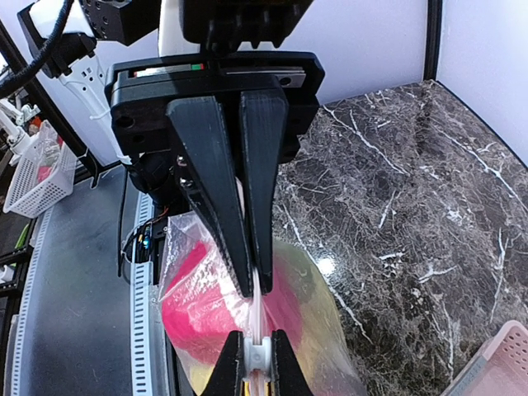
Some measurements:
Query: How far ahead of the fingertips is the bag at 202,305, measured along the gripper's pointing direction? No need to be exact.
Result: 3 centimeters more.
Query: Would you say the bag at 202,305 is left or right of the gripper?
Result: Hmm, left.
